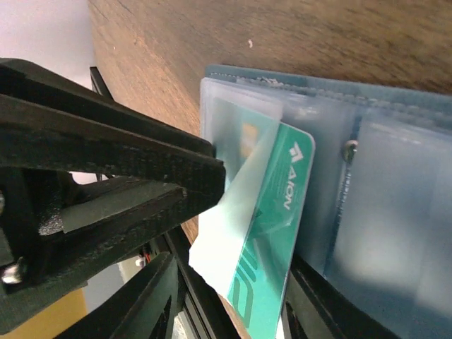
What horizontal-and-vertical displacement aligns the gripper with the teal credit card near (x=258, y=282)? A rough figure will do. 1 cm to the right, 0 cm down
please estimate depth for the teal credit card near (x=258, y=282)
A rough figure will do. About 10 cm
